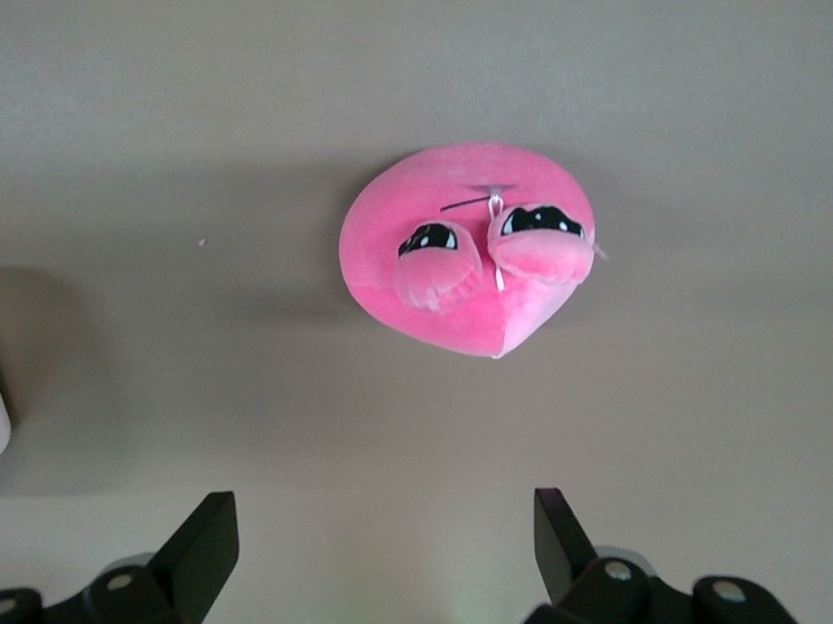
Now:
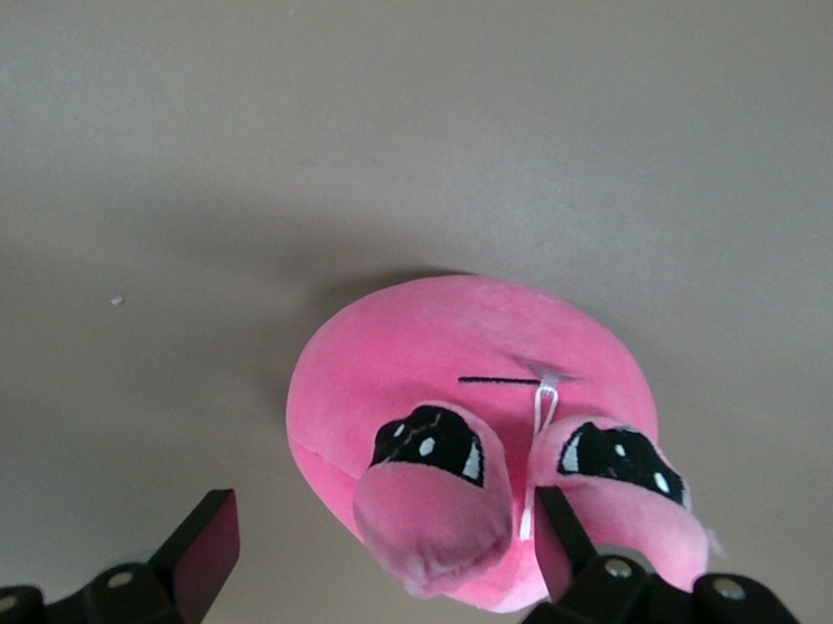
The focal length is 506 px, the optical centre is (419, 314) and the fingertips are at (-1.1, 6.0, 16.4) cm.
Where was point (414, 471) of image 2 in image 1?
[420, 253]
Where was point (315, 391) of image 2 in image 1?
[356, 249]
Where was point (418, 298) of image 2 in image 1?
[404, 170]
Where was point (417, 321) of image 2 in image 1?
[406, 184]
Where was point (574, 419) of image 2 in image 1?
[511, 209]
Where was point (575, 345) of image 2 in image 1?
[514, 169]
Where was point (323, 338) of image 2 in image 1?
[351, 216]
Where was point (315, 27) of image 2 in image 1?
out of view
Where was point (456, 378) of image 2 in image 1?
[438, 209]
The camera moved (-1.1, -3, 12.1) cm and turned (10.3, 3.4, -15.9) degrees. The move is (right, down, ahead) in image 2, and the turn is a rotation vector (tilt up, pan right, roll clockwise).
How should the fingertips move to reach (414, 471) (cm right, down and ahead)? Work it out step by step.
Same point in image 1: (420, 253)
Lens distortion: small
Corrected for the turn = (420, 253) rotated by (-10.3, -3.4, 15.9) degrees = (394, 342)
Parallax in y = 342 - 471 = -129 px
Pixels from centre = 342 - 314 = 28 px
Depth = (focal length · move down - pixels from centre · move ahead) / parallax = (506 · (-3) - 28 · 12.1) / (-129) = (-1518 - 338.8) / (-129) = -1856.8 / (-129) = 14.4 cm
Right of the camera = (x - centre x) · depth / focal length = (414 - 419) · 14.4 / 506 = -0.1 cm
Down from the camera = (y - centre y) · depth / focal length = (471 - 314) · 14.4 / 506 = 4.5 cm
Offset = (right, down, depth) - fingertips = (-0.1, 4.5, 14.4) - (-1.1, 6.0, 16.4) = (1.0, -1.5, -2.0) cm
Between the fingers? maybe
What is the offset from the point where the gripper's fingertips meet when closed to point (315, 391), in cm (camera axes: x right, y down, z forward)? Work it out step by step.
Same point in image 1: (356, 249)
Lens distortion: small
Corrected for the turn = (356, 249) rotated by (-10.3, -3.4, 15.9) degrees = (334, 320)
Parallax in y = 320 - 391 = -71 px
Pixels from centre = 320 - 314 = 6 px
Depth = (focal length · move down - pixels from centre · move ahead) / parallax = (506 · (-3) - 6 · 12.1) / (-71) = (-1518 - 72.6) / (-71) = -1590.6 / (-71) = 22.4 cm
Right of the camera = (x - centre x) · depth / focal length = (315 - 419) · 22.4 / 506 = -4.6 cm
Down from the camera = (y - centre y) · depth / focal length = (391 - 314) · 22.4 / 506 = 3.4 cm
Offset = (right, down, depth) - fingertips = (-4.6, 3.4, 22.4) - (-1.1, 6.0, 16.4) = (-3.5, -2.6, 6.0) cm
Between the fingers? no
